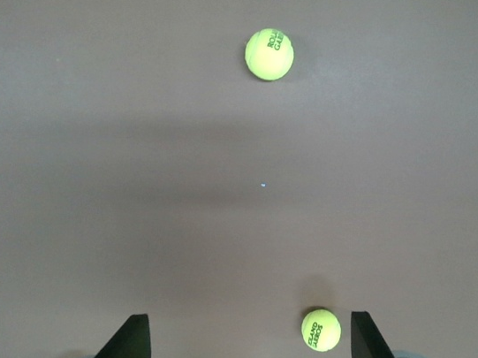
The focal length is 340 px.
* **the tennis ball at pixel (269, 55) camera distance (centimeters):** 46.1
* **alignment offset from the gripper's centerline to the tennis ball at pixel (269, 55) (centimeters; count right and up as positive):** 0.9, 21.0
